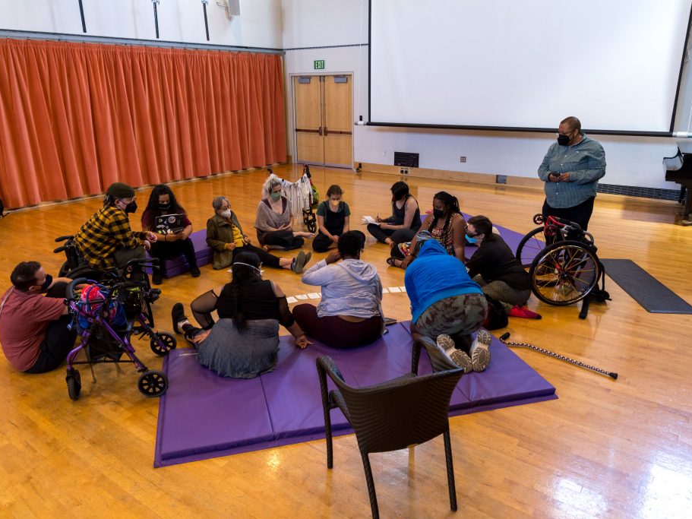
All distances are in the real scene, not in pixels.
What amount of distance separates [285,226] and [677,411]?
156 inches

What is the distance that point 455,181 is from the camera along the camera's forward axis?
9.99 metres

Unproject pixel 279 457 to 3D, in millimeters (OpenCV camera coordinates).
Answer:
(-340, 1017, 2712)

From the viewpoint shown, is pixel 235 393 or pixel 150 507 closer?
pixel 150 507

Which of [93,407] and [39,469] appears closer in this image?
[39,469]

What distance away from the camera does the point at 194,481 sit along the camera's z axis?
254 centimetres

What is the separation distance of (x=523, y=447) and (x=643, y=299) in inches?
101

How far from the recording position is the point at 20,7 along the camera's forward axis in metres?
7.11

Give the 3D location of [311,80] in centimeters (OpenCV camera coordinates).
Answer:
(-74, -383, 1135)

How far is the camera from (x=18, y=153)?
746 centimetres

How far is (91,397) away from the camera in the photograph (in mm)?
3195

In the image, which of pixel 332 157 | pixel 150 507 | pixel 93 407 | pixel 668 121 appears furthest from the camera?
pixel 332 157

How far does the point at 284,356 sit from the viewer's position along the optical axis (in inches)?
140

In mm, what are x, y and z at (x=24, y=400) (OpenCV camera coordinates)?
(-1949, 857, 3170)

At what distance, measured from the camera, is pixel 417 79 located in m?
9.60

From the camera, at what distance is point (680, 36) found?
723 cm

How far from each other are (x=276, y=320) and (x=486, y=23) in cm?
734

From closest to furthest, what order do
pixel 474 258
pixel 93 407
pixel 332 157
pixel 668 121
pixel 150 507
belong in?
pixel 150 507, pixel 93 407, pixel 474 258, pixel 668 121, pixel 332 157

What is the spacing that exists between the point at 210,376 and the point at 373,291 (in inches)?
46.0

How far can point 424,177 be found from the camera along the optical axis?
10.4 m

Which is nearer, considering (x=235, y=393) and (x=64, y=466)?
(x=64, y=466)

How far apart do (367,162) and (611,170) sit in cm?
463

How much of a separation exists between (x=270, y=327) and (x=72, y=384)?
121 centimetres
